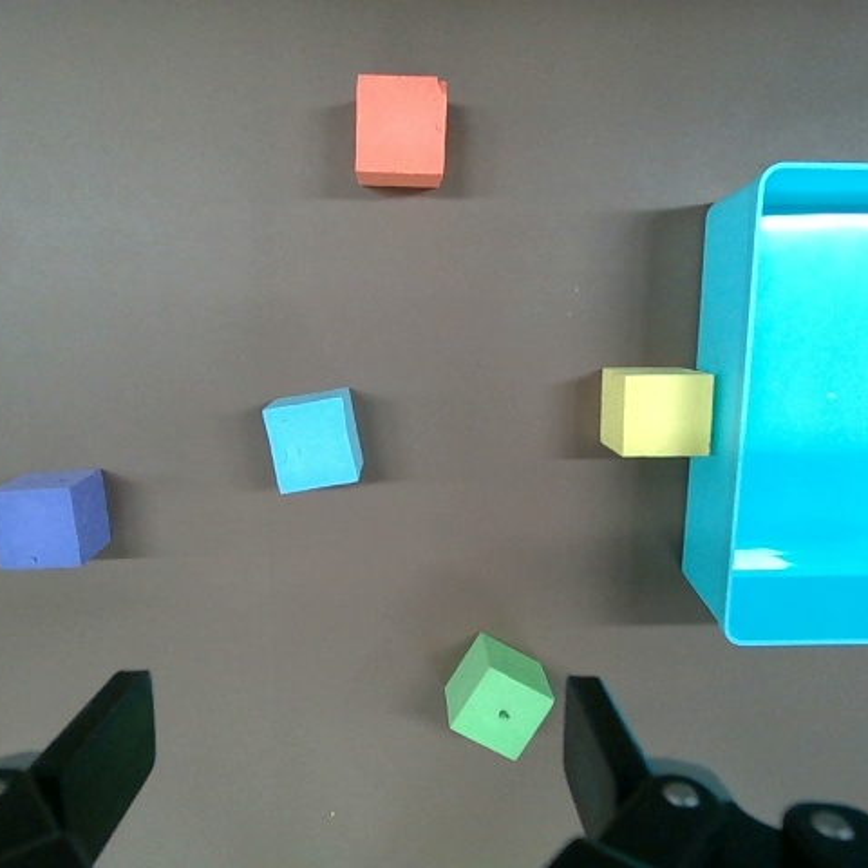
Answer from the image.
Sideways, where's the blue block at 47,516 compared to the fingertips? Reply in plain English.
Probably 248 millimetres left.

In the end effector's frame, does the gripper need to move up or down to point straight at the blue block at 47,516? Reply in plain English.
Move the gripper down.

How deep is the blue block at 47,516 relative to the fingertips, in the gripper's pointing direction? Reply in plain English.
Around 338 millimetres forward.

